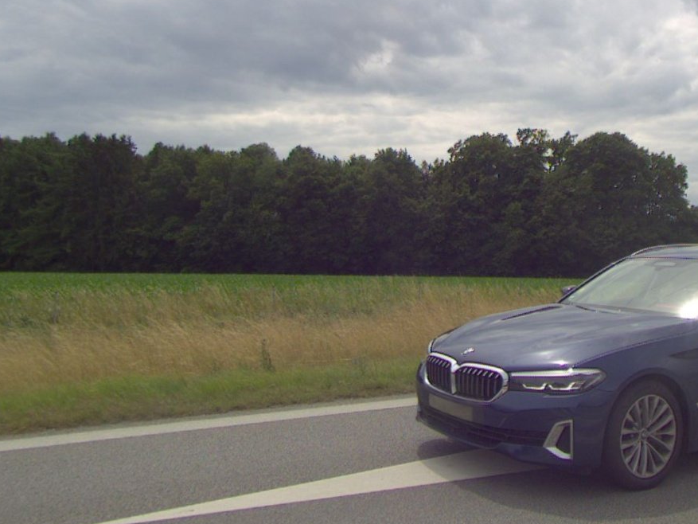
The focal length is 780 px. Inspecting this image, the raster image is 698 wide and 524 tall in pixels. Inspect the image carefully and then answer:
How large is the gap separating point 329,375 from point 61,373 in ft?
12.9

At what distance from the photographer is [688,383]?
507 centimetres

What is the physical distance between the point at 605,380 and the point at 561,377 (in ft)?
1.39

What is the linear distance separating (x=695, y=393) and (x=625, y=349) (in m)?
0.60

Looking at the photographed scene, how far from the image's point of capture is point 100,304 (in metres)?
20.6

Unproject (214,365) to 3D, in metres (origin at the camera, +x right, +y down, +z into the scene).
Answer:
(-1.44, 1.08, 8.75)

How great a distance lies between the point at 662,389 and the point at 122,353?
7313mm

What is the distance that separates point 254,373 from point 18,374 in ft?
8.76

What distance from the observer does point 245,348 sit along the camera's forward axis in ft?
35.1

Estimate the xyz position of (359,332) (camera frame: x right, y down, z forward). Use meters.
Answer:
(0.20, 1.17, 13.62)

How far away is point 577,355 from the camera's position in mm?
5646

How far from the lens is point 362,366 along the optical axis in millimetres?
8904

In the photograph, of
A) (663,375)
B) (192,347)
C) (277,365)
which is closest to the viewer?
(663,375)

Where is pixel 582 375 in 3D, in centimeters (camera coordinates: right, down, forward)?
(173, 81, 568)

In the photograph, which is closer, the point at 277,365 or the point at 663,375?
the point at 663,375

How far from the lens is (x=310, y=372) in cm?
849

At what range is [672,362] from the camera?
5.27m

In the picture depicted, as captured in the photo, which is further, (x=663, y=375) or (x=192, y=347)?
(x=192, y=347)

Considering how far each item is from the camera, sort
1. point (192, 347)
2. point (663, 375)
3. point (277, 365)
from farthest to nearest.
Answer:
point (192, 347)
point (277, 365)
point (663, 375)

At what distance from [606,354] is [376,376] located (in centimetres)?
298

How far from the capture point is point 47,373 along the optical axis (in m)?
9.93

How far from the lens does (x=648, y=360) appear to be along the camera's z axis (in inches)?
212
